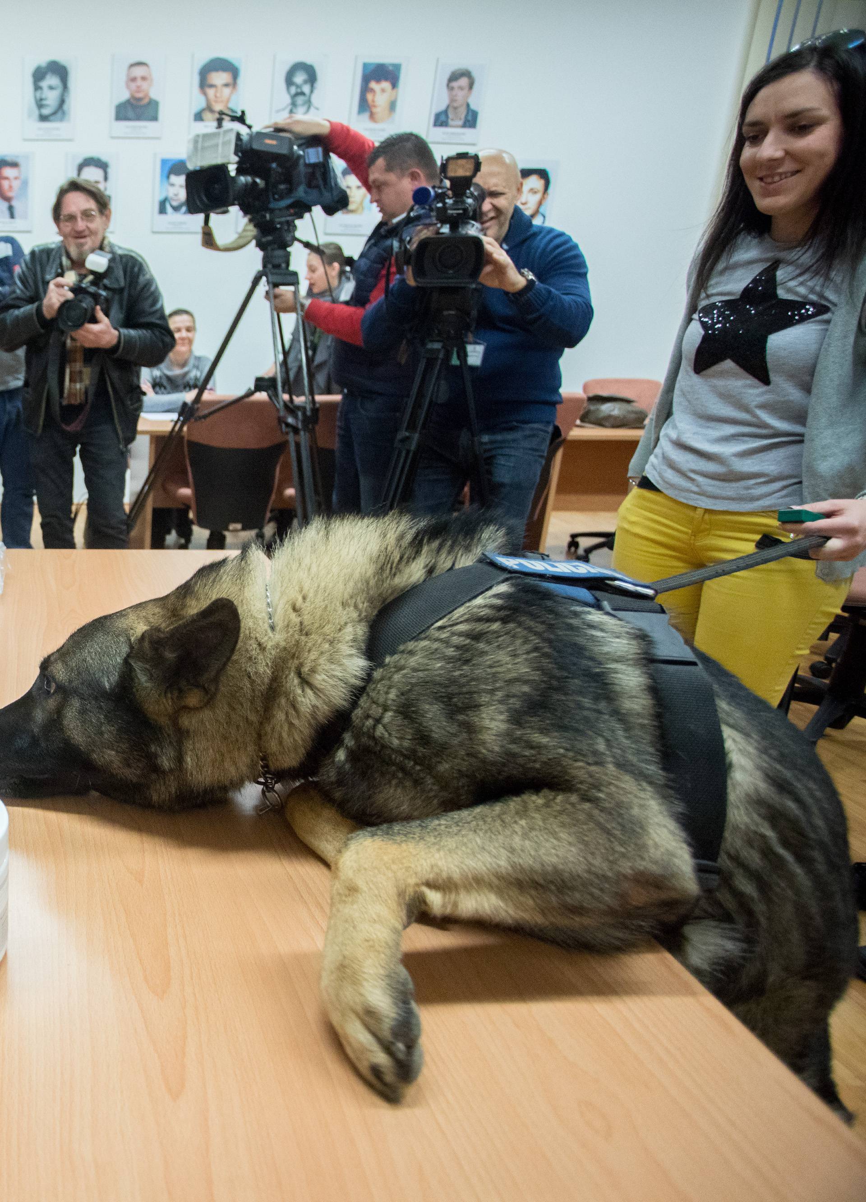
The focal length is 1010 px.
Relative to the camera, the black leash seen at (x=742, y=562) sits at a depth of 1.61 m.
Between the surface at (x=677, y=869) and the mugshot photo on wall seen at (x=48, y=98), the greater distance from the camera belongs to the mugshot photo on wall seen at (x=48, y=98).
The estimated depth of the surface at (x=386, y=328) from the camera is 2.72 m.
